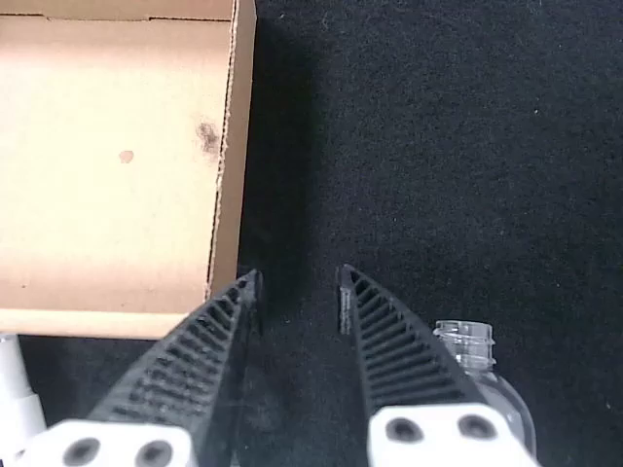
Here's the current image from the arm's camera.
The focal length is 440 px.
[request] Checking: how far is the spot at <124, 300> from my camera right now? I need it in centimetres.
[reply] 18 centimeters.
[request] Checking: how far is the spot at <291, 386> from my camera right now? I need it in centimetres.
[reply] 17 centimeters.
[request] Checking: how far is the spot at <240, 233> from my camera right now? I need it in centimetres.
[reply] 18 centimeters.
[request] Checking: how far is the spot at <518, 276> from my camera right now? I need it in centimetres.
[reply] 17 centimeters.
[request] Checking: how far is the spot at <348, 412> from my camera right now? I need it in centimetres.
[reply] 16 centimeters.
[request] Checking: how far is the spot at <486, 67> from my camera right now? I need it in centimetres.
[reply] 19 centimeters.
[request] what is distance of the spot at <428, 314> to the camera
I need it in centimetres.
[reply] 17 centimeters.
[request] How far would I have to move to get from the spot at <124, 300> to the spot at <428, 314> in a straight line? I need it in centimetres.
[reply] 12 centimeters.
